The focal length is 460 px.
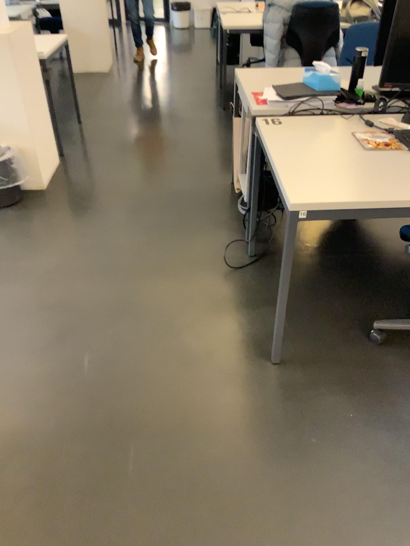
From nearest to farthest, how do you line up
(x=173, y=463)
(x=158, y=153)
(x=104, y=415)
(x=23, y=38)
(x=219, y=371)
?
(x=173, y=463) < (x=104, y=415) < (x=219, y=371) < (x=23, y=38) < (x=158, y=153)

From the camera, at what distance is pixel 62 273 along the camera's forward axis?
2348mm

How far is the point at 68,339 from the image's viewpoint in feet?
6.43

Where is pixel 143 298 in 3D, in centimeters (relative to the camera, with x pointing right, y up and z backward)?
(-29, -15, -218)

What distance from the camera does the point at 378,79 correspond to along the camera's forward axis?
1868mm

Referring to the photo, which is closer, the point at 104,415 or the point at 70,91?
the point at 104,415

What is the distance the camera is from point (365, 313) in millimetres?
2062

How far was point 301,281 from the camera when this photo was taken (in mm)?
2258

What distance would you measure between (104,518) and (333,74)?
2152 millimetres

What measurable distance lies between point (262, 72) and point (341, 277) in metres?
1.33

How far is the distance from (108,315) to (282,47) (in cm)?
303

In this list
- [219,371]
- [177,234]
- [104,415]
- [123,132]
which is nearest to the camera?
[104,415]

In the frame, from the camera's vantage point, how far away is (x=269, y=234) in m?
2.55

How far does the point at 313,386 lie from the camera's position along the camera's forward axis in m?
1.74

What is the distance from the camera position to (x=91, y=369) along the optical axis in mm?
1822

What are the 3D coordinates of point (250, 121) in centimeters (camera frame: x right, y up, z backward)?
(25, 80, -251)

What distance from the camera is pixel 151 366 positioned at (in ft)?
6.02

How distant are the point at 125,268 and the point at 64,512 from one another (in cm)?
124

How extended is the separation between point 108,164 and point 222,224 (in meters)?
1.20

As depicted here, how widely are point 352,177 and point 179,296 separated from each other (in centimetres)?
100

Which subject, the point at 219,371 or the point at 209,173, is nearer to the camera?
the point at 219,371

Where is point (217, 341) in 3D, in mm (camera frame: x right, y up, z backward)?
(58, -315, -1944)

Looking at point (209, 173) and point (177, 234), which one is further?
point (209, 173)
